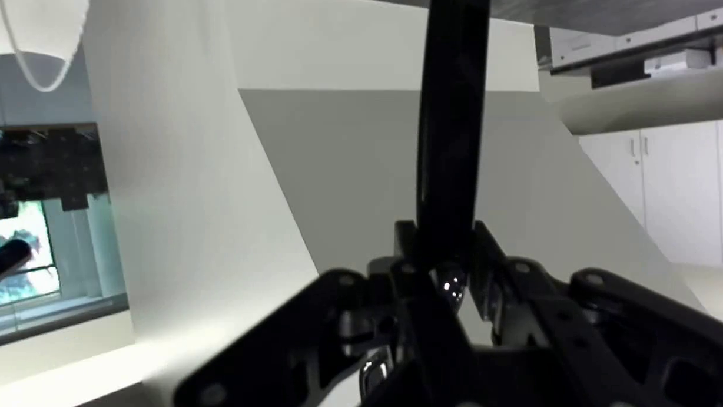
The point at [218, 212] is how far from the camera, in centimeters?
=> Depth: 79.1 cm.
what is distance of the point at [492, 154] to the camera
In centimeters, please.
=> 86.8 cm or so.
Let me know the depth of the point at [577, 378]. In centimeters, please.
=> Roughly 7.7 cm from the viewpoint.
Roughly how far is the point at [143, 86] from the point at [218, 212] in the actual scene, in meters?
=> 0.493 m or so.
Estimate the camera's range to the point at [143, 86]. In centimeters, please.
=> Close to 106.3 cm.
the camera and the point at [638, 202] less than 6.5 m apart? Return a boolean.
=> true
